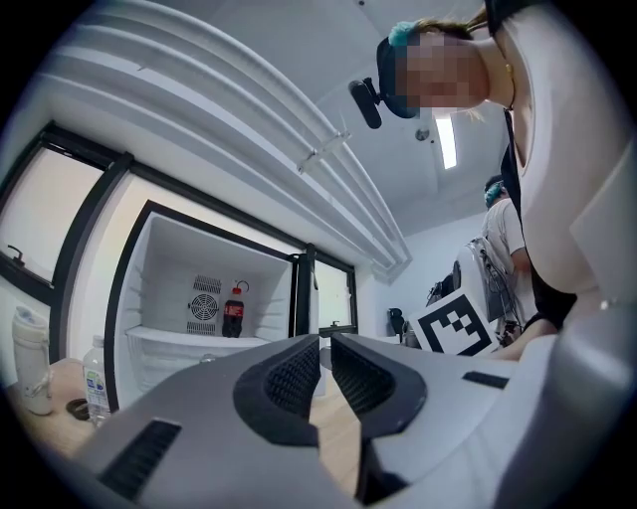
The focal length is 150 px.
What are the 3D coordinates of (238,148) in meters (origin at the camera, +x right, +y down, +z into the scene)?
(-0.565, -0.743, 0.829)

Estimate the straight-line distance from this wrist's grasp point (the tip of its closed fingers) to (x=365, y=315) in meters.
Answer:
2.02

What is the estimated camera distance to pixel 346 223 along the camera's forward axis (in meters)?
1.66

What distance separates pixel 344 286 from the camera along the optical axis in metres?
2.00

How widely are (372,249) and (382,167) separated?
4.710ft

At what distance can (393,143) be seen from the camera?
1831 millimetres

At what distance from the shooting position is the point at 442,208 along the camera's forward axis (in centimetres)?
244.2

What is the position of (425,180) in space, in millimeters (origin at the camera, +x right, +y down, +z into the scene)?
(2024, -1463, 2373)

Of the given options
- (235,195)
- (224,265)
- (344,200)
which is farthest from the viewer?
(344,200)

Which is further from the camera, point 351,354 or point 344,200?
point 344,200

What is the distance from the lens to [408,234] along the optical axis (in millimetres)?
2755

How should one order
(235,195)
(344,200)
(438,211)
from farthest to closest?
(438,211) > (344,200) > (235,195)

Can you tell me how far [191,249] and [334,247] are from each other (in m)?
1.47

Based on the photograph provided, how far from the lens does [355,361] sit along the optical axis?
0.07 m

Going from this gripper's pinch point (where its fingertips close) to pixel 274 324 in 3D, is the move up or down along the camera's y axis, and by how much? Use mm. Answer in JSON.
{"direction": "down", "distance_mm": 148}

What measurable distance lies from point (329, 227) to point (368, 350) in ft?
4.94

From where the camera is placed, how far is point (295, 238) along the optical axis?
1.51m

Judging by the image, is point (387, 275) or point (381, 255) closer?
point (381, 255)

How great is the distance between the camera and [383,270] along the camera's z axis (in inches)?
104.26

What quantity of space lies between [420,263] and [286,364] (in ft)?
9.78

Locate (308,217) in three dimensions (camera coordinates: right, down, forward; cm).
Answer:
(-10.9, -34.2, 129.1)

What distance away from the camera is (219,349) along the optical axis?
38.3 cm

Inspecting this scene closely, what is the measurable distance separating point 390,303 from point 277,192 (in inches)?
98.45

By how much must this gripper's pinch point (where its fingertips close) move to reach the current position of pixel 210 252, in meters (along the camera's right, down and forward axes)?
(-0.297, -0.064, 0.234)

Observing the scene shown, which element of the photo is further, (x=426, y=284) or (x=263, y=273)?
(x=426, y=284)

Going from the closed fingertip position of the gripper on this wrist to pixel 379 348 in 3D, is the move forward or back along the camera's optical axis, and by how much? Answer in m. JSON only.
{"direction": "back", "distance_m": 0.034}

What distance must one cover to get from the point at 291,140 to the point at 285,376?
42.45 inches
